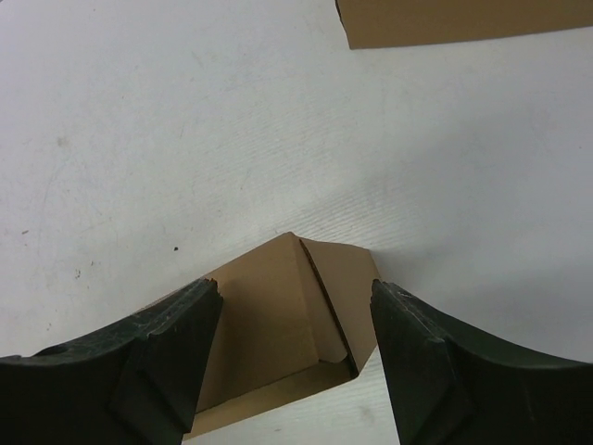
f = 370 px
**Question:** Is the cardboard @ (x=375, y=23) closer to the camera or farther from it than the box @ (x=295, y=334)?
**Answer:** Farther

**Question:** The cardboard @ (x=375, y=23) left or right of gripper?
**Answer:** Right

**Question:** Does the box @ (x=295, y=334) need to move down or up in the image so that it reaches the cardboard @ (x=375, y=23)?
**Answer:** Up

